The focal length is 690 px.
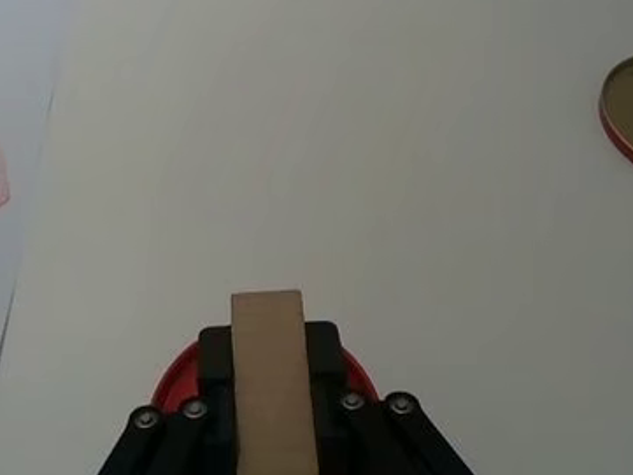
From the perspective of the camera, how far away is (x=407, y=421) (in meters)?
0.150

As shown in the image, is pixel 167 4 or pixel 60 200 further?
pixel 167 4

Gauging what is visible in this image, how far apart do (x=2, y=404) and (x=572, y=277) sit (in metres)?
0.182

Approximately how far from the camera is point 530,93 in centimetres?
27.3

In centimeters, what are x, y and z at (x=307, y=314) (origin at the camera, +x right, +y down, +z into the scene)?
(-0.3, 2.4, 22.2)

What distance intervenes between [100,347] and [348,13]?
17.0 cm

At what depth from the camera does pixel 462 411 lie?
0.209m

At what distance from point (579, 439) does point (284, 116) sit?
0.470 feet

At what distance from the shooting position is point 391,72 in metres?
0.274

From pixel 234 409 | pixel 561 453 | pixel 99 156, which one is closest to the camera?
pixel 234 409

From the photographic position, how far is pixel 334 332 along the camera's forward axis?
0.172 meters

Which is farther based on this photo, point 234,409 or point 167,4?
point 167,4

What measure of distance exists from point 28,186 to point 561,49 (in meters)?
0.216

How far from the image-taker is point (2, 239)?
0.745 feet

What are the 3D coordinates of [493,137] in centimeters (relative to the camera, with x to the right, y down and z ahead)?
(6.5, -3.8, 26.1)

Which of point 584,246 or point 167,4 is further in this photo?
point 167,4

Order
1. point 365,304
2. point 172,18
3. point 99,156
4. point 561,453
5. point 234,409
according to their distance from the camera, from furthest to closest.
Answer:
point 172,18, point 99,156, point 365,304, point 561,453, point 234,409

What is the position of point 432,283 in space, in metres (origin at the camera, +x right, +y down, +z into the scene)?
(0.037, 0.014, 0.230)

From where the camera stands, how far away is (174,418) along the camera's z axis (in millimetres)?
150

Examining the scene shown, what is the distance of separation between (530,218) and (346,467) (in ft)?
0.416

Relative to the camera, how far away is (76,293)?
21.9 cm

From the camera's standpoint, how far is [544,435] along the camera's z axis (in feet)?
0.680

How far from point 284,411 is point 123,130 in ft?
0.457
